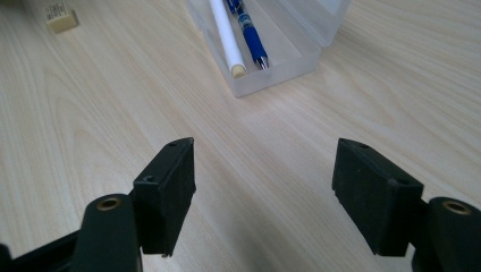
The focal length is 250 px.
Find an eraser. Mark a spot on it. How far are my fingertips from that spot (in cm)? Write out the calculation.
Where the fingertips would meet: at (259, 150), depth ≈ 11.2 cm
Eraser: at (60, 18), depth ≈ 24.0 cm
Forward = object depth − fingertip depth = 24.0 − 11.2 = 12.8 cm
Right of the fingertips ≈ -18.5 cm
Down from the fingertips ≈ -12.2 cm
Total distance = √(forward² + right² + down²) = √(12.8² + (-18.5)² + (-12.2)²) = 25.6 cm
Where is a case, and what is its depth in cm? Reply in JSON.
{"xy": [296, 24], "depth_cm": 19.6}
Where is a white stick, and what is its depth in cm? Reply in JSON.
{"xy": [233, 53], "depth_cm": 19.0}
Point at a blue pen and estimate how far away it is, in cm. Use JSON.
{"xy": [255, 53], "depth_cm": 19.3}
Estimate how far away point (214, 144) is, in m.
0.165
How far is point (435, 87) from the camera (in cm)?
17.7
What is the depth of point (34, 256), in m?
0.056
